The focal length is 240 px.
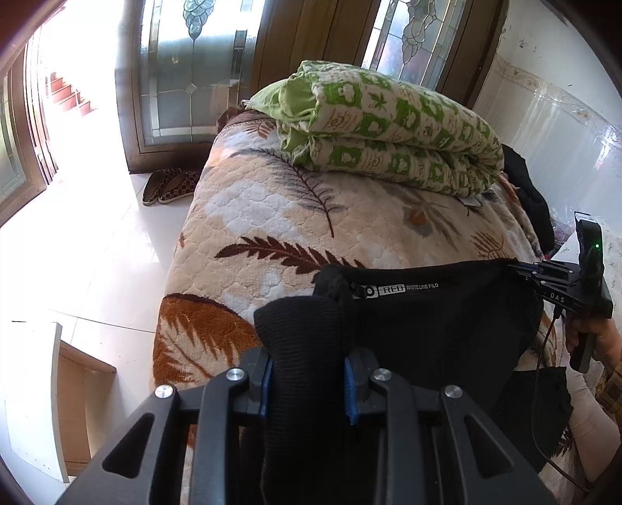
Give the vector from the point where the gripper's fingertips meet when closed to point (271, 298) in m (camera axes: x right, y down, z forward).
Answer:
(-0.031, -0.008, 0.071)

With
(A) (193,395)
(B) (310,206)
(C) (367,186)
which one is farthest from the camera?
(C) (367,186)

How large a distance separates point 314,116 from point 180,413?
27.7 centimetres

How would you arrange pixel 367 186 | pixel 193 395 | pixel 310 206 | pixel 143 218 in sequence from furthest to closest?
pixel 143 218 → pixel 367 186 → pixel 310 206 → pixel 193 395

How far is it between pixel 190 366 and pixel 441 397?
171 mm

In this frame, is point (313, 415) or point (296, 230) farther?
point (296, 230)

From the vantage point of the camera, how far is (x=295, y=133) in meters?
0.294

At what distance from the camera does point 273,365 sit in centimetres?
9.4

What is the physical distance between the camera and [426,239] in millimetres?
298

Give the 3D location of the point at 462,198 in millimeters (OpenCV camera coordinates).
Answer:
(335, -148, 421)

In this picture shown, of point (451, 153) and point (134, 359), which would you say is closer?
point (451, 153)

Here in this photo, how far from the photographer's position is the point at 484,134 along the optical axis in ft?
0.942

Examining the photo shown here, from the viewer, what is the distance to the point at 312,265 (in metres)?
0.230

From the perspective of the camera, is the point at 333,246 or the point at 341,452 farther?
the point at 333,246

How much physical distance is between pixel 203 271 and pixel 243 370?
15.2cm

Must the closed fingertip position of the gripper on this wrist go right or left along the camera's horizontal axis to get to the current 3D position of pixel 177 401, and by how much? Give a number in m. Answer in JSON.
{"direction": "left", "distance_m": 0.045}

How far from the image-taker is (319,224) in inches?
10.37

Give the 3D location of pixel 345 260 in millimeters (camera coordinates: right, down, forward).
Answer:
(39, -7, 241)

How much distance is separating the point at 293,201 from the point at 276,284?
11.8 centimetres

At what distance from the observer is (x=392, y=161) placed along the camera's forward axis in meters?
0.318

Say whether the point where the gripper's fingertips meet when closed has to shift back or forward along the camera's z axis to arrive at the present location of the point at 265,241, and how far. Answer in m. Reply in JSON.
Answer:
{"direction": "forward", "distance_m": 0.106}

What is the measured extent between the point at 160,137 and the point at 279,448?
48.02 inches

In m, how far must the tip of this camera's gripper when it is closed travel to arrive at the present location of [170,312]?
0.137

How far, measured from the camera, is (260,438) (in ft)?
0.289

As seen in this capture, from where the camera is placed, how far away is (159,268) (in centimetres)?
65.9

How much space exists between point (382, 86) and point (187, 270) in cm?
30.9

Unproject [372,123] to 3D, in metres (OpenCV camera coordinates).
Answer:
(0.078, -0.171, 0.241)
